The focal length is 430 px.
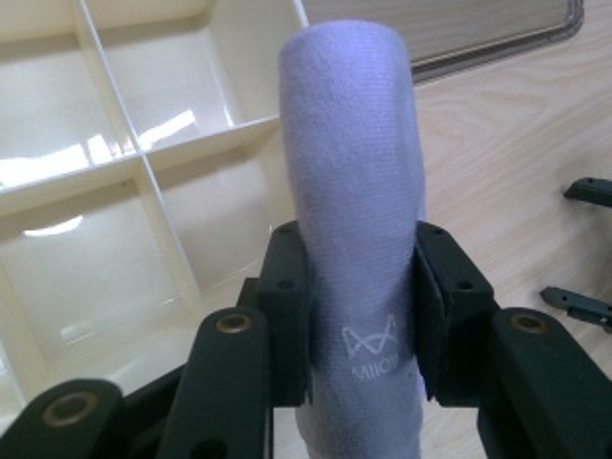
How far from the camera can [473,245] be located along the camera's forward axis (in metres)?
0.272

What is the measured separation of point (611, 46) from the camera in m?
0.347

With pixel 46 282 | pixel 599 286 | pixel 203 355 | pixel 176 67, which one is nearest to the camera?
pixel 203 355

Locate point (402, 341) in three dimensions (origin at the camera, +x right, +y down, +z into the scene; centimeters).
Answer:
(2.0, 2.4, 8.9)

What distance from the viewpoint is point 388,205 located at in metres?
0.086

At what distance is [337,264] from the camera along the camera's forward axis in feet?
0.285

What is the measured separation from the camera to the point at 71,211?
0.569ft

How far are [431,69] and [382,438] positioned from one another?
23.1 centimetres

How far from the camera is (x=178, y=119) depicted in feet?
0.635

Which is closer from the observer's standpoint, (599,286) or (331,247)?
(331,247)

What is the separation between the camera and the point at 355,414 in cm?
8.8

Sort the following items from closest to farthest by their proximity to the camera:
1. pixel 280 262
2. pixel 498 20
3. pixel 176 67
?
pixel 280 262 < pixel 176 67 < pixel 498 20

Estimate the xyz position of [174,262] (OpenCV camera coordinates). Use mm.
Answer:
(-54, 14, 176)

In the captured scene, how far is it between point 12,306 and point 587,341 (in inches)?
14.38

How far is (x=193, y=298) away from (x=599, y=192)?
281 millimetres

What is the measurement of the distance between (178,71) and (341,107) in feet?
0.451

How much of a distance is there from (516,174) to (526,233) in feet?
0.137

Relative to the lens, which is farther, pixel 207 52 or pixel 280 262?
pixel 207 52

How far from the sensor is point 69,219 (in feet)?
0.569

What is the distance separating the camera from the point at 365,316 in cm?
8.7

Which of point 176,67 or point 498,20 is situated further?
point 498,20

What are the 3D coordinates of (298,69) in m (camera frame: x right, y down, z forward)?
(-0.001, -0.031, 0.084)

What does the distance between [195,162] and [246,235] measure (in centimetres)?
4.1
